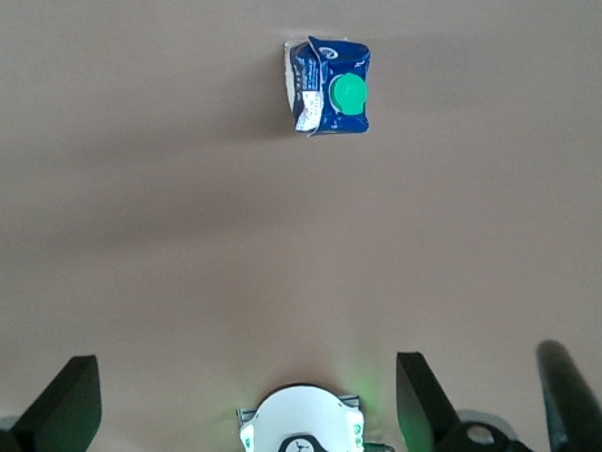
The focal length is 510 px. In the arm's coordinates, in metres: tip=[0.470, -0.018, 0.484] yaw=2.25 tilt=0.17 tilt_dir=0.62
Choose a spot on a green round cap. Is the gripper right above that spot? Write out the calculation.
Green round cap: at (349, 90)
Spot straight below the gripper: (272, 116)
Offset right in the picture ≈ 0.070 m
Offset up in the picture ≈ 0.054 m
Picture right, in the arm's axes = (cos(yaw), sin(yaw)) = (cos(2.25), sin(2.25)) = (-0.628, 0.778)
Picture up, in the arm's axes = (-sin(yaw), cos(yaw)) = (-0.778, -0.628)
Move = offset right * picture right + offset up * picture up = 0.070 * (-0.628, 0.778) + 0.054 * (-0.778, -0.628) = (-0.086, 0.021) m
Goal = tip + move = (0.470, -0.018) + (-0.086, 0.021) = (0.384, 0.003) m
Distance to move = sqrt((-0.086)^2 + 0.021^2) = 0.089 m
Lined up (within 0.02 m)? 0.089 >= 0.02, so no
